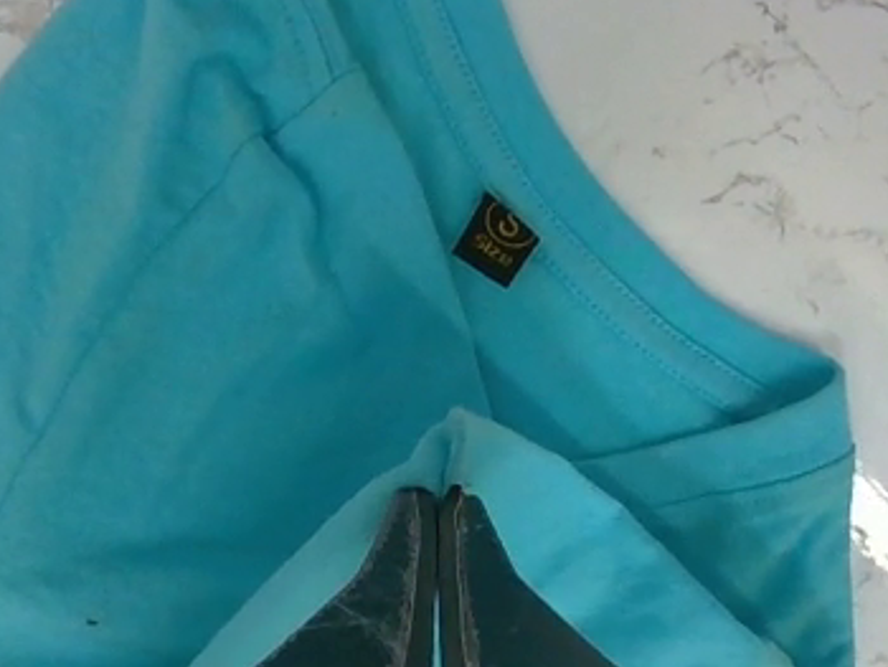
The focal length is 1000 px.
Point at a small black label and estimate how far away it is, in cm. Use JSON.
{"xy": [498, 239], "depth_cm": 23.1}
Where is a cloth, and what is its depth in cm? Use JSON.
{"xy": [115, 401], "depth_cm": 25.1}
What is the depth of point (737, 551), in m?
0.247
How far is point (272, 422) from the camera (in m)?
0.250
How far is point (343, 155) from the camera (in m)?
0.231
